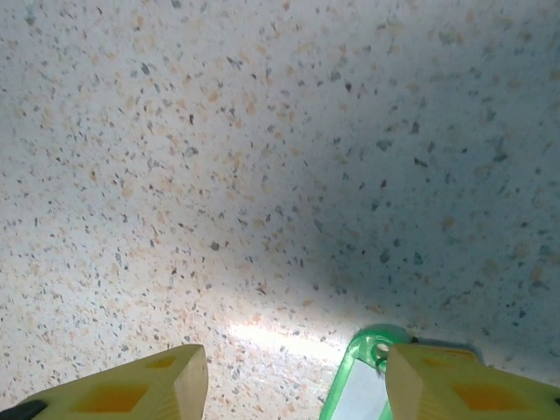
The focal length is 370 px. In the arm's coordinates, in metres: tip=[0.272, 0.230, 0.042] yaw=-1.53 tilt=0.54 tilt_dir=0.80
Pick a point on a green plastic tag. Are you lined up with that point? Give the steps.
Green plastic tag: pixel (356, 414)
Where the gripper would land: (331, 323)
Error right in the image ≈ 0.009 m
Error up in the image ≈ -0.030 m
Image right, in the arm's axes = (cos(yaw), sin(yaw)) = (cos(-1.53), sin(-1.53)) = (0.041, -0.999)
Image up, in the arm's axes = (-sin(yaw), cos(yaw)) = (0.999, 0.041)
Move = error right × image right + error up × image up = 0.009 × (0.041, -0.999) + (-0.030) × (0.999, 0.041) = (-0.030, -0.010) m
New position = tip + move = (0.272, 0.230) + (-0.030, -0.010) = (0.242, 0.220) m
Distance to move = √((-0.030)² + (-0.010)²) = 0.032 m
Lined up (within 0.02 m)? 0.032 ≥ 0.02, so no
